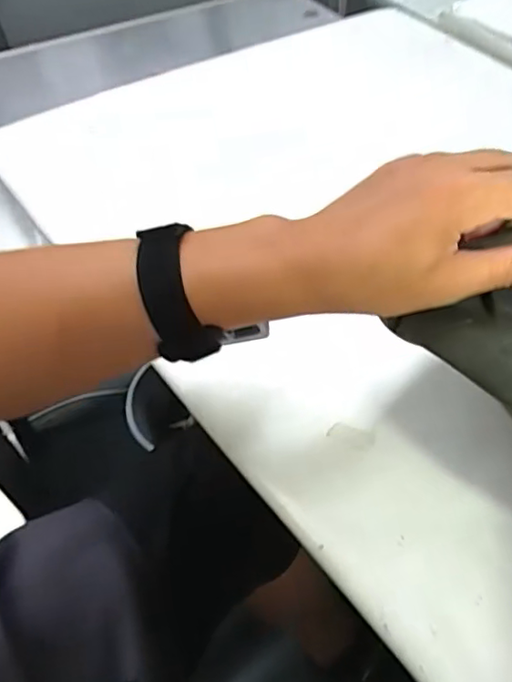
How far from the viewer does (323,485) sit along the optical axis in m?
0.38

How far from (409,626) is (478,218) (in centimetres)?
22.4

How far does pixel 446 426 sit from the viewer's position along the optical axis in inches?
15.11

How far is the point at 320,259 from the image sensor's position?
0.27 meters

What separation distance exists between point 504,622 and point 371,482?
112 mm

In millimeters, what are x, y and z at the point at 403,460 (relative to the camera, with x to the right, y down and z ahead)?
(100, 80, 379)

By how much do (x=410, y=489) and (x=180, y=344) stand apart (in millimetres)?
174

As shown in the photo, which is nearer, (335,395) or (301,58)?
(335,395)

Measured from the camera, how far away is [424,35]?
799 mm

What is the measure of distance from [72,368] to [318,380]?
165 mm

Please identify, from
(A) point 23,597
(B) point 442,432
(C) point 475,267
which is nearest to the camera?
(C) point 475,267

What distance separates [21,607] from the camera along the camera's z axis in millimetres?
461

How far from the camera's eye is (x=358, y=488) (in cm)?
37.3

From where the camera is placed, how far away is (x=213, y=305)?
0.29m

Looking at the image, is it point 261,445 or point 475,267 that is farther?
point 261,445

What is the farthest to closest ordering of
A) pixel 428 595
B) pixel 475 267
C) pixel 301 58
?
pixel 301 58 → pixel 428 595 → pixel 475 267

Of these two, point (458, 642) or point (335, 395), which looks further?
point (335, 395)

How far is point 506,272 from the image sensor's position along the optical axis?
0.28 meters

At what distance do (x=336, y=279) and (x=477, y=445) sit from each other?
17.5 cm

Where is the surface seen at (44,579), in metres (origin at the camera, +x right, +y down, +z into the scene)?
(-0.157, 0.184, 0.472)

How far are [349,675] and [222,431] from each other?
0.56 meters

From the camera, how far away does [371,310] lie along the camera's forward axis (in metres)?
0.30

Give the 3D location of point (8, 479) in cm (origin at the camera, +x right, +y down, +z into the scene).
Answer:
(-21.3, 12.5, 55.4)
